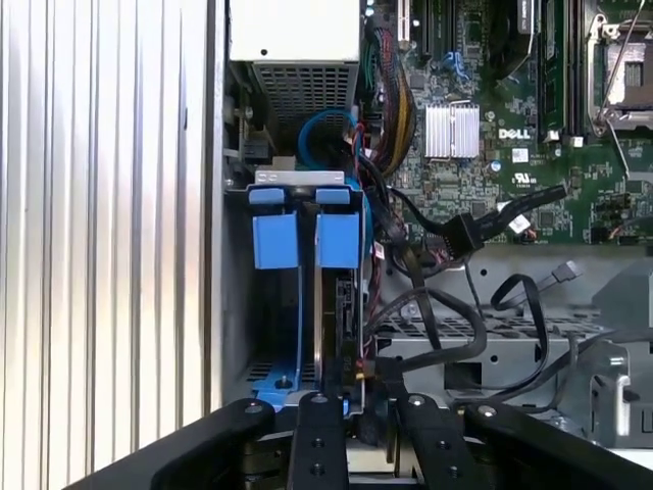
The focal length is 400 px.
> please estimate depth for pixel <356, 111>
~33.2 centimetres
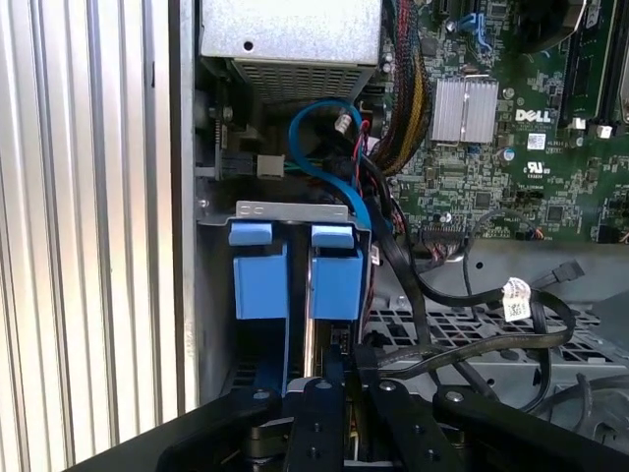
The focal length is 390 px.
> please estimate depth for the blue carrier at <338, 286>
~15.9 centimetres
